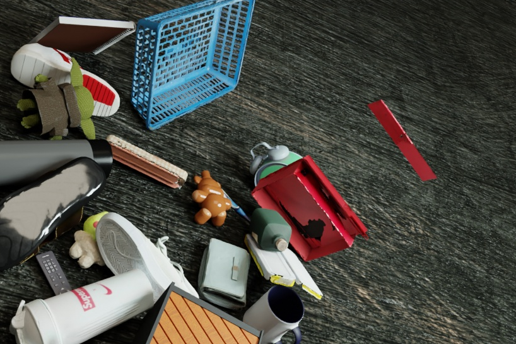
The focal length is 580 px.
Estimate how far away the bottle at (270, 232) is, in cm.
116.9
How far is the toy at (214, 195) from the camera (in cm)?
123.7
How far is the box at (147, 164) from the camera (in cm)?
119.7
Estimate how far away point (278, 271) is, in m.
1.140
